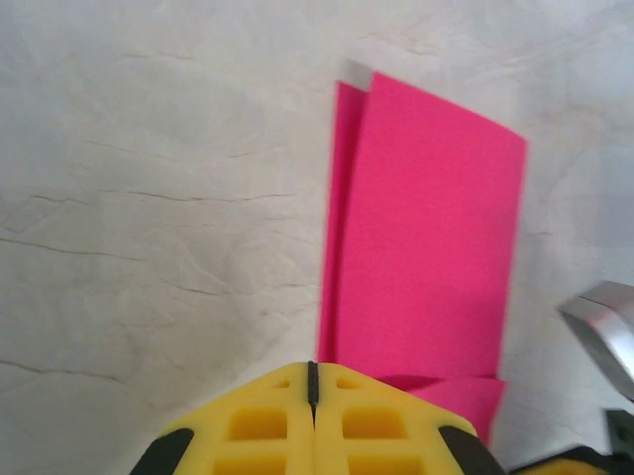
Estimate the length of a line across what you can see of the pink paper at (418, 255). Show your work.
True size: about 10.4 cm
Endpoints: (403, 374), (438, 98)
Apparent size = sqrt((438 - 403)^2 + (374 - 98)^2) = 278 px
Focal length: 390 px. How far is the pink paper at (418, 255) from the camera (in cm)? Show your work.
Distance from the camera = focal length * true size / apparent size = 390 * 10.4 / 278 = 14.6 cm
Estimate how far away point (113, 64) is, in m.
0.085
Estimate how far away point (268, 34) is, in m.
0.108
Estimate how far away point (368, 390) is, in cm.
7.6
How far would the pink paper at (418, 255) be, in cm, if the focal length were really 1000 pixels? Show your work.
Distance from the camera = focal length * true size / apparent size = 1000 * 10.4 / 278 = 37.4 cm
